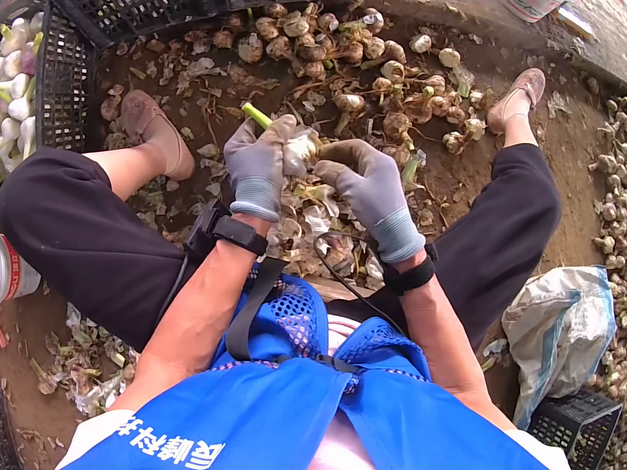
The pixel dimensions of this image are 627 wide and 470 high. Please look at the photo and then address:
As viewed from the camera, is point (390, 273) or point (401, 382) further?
point (390, 273)

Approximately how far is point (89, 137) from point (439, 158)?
2.694 feet

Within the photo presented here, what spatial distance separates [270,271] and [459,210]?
0.511 metres

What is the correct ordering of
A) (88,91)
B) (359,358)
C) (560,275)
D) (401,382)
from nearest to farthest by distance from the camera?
(401,382) < (359,358) < (88,91) < (560,275)

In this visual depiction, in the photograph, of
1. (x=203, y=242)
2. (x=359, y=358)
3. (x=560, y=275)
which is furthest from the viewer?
(x=560, y=275)

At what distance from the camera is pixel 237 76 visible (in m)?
0.611

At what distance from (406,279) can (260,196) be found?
177 mm

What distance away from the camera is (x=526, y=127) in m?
0.545

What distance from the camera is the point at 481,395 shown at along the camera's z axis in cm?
27.9

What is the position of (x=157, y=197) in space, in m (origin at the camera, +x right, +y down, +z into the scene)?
(-0.352, -0.091, 0.648)

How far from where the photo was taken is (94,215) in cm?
26.9

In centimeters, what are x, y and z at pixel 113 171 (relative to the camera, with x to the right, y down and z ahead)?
(-26.9, -9.2, 35.9)

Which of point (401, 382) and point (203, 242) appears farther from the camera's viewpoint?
point (203, 242)

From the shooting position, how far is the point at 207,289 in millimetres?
305

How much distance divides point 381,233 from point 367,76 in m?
0.488

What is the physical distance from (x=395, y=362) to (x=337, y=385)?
0.151 metres

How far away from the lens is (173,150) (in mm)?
557

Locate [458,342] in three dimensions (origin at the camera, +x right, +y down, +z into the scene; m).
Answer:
(0.161, 0.114, 0.305)

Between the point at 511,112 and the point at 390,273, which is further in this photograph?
the point at 511,112

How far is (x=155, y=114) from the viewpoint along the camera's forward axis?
549mm

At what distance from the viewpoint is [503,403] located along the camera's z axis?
68.6cm

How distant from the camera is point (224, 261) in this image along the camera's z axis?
0.317 metres

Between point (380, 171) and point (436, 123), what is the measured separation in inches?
17.75
